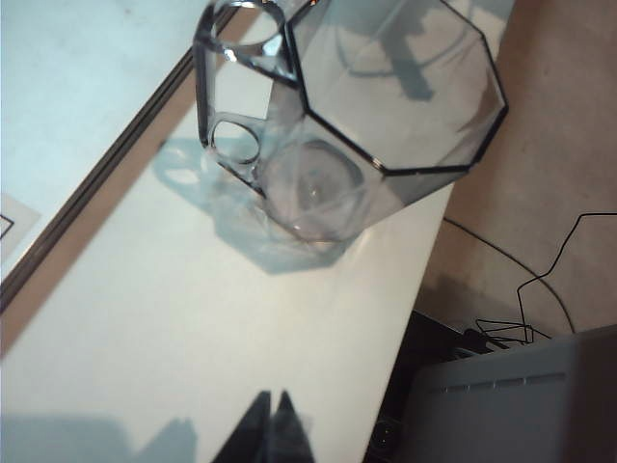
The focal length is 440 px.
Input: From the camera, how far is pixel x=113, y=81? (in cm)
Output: 20.3
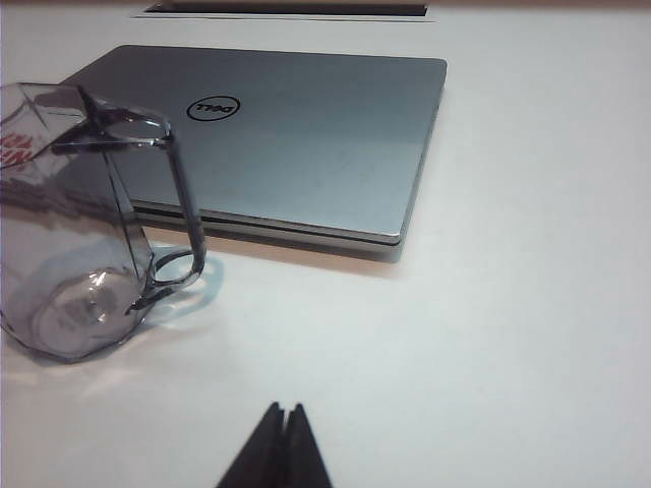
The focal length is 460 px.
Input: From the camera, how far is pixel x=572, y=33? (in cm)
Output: 46.8
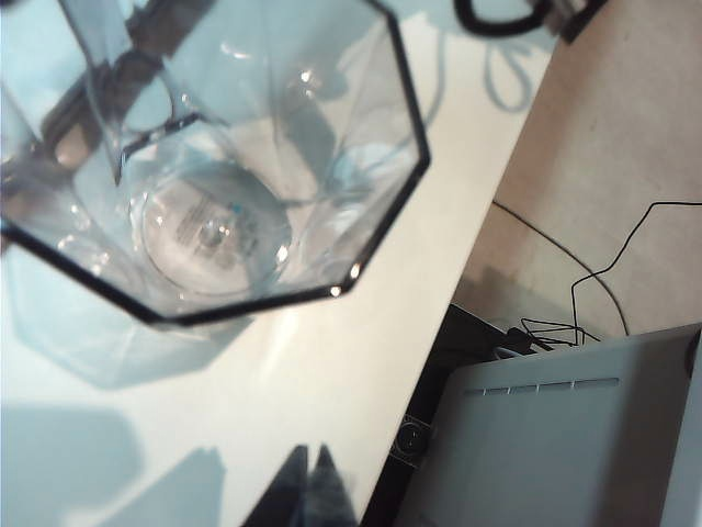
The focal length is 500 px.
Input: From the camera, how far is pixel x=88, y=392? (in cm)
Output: 17.1
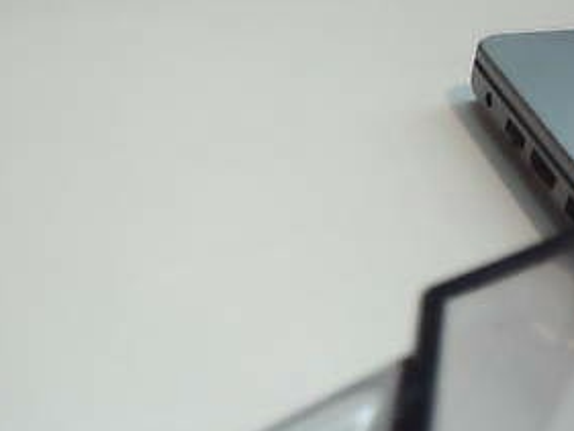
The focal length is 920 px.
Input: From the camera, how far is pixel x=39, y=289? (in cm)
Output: 23.4
